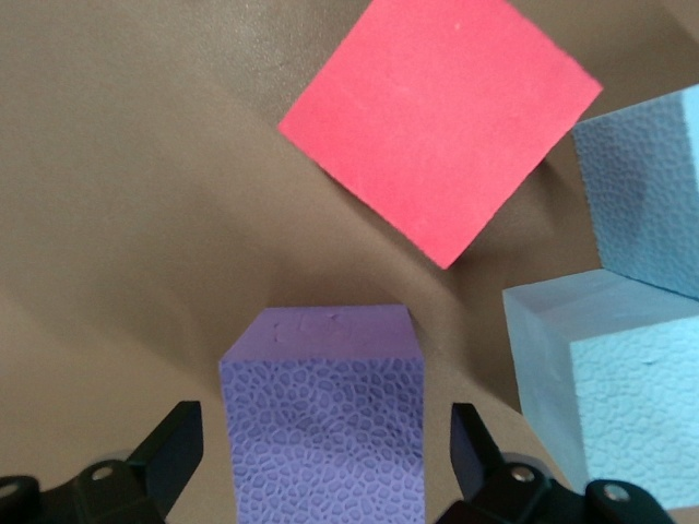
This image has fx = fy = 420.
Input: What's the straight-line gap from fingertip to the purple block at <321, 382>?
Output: About 2.0 inches.
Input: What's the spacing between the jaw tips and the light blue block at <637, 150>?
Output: About 5.6 inches.
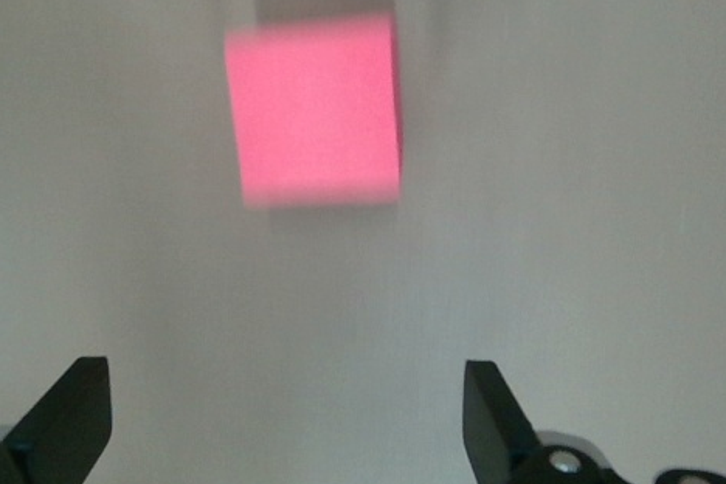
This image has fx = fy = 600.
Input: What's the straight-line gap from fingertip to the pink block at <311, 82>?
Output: About 4.3 inches.
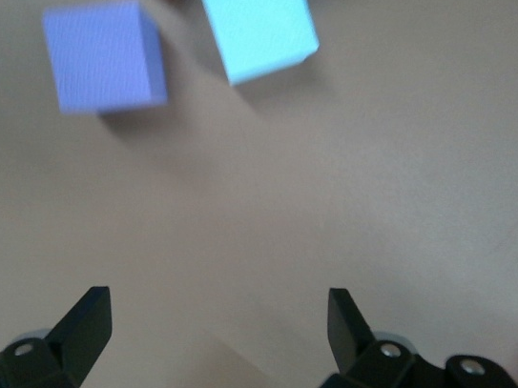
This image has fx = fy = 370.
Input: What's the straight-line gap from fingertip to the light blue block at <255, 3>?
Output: About 7.0 inches.
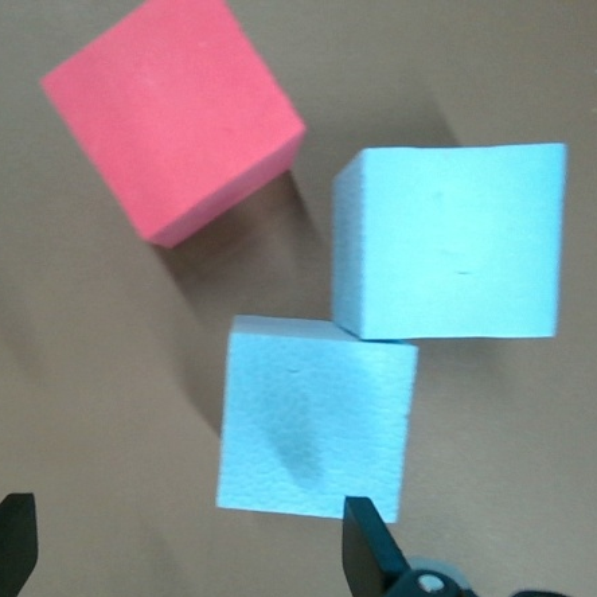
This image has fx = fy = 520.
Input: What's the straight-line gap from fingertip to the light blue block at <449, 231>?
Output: About 4.8 inches.
